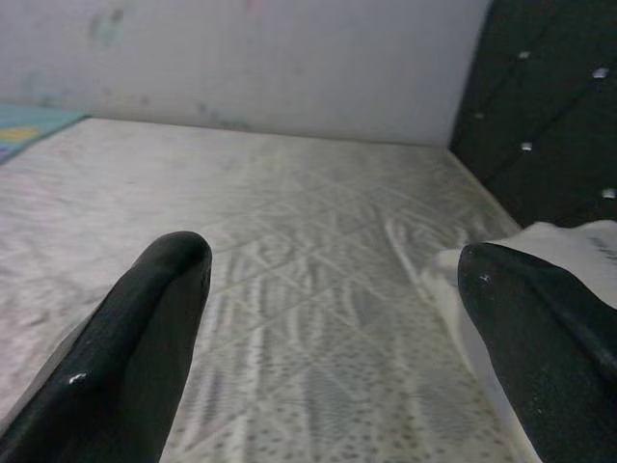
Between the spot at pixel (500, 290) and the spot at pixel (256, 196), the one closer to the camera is the spot at pixel (500, 290).
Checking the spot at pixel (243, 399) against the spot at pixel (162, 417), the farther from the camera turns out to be the spot at pixel (243, 399).
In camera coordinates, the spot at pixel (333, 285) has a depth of 68 cm.
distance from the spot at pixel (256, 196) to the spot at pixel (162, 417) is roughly 87 cm
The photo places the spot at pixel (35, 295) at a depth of 59 cm.
